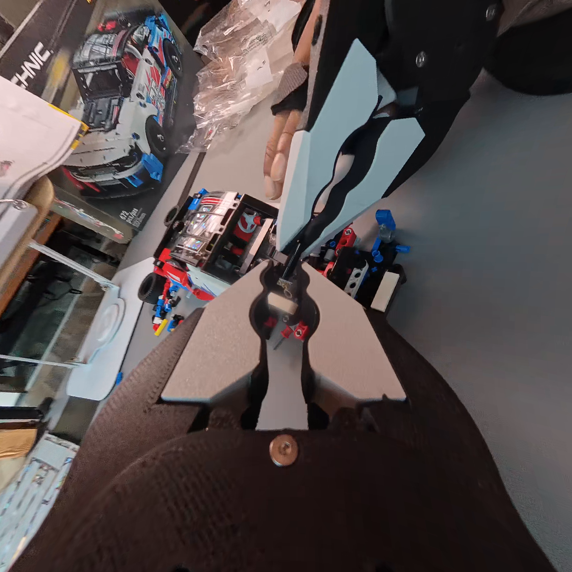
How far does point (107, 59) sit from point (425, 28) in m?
0.543

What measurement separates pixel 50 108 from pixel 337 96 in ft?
1.632

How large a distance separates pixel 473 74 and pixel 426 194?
0.070m

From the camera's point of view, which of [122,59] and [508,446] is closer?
[508,446]

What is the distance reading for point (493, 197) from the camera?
0.154m

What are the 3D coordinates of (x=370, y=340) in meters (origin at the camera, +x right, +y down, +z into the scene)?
(0.029, 0.018, 0.082)

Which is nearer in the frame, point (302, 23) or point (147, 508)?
point (147, 508)

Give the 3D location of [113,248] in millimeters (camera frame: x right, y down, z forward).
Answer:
(-1782, -390, 2481)

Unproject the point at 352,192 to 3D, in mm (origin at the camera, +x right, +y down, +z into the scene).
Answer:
(38, -53, 136)

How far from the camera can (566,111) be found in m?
0.150

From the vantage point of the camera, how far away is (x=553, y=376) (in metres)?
0.109

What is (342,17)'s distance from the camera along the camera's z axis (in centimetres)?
9.8

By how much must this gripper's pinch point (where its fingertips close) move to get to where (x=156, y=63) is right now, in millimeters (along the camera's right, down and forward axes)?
(-244, -406, 300)

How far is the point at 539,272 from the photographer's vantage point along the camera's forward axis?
127 mm

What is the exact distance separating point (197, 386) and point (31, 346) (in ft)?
14.312

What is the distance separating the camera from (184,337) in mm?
82

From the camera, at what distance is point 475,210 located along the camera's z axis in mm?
157

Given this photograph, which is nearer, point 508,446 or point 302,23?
point 508,446

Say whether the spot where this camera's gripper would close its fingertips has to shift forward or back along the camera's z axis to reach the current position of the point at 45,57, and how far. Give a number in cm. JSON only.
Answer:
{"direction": "forward", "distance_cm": 20.9}

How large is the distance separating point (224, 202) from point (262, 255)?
2.38 inches

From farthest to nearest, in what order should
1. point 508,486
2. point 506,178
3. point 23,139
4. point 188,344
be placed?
point 23,139 > point 506,178 > point 508,486 > point 188,344

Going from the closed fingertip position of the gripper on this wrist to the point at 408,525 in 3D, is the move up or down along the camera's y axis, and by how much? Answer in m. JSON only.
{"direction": "down", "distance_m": 0.055}

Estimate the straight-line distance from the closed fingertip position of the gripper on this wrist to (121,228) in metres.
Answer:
0.501

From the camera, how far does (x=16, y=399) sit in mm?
2594

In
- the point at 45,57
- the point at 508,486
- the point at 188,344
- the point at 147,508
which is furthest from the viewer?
the point at 45,57

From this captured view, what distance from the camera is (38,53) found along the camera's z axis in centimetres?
35.7

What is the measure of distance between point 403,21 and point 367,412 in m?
0.155
